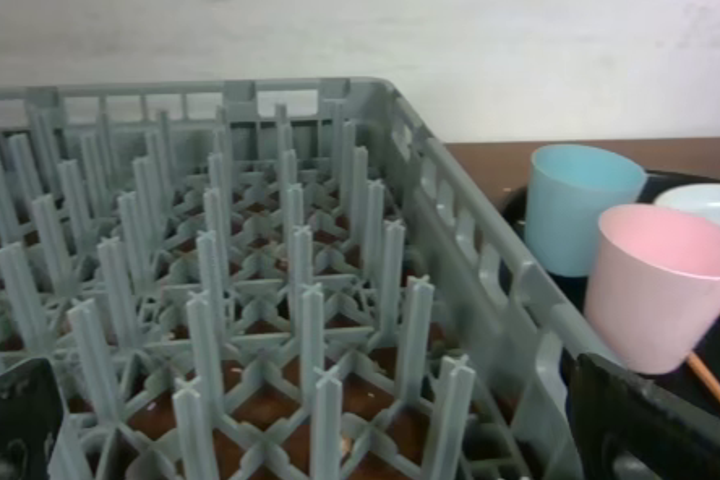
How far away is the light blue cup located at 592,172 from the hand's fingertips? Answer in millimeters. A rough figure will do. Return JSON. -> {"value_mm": 367}
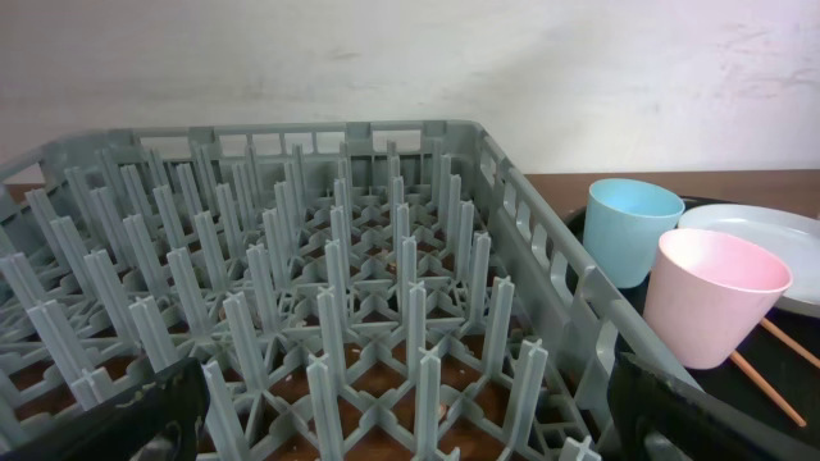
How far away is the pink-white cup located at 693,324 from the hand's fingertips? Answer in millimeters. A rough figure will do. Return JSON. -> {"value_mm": 273}
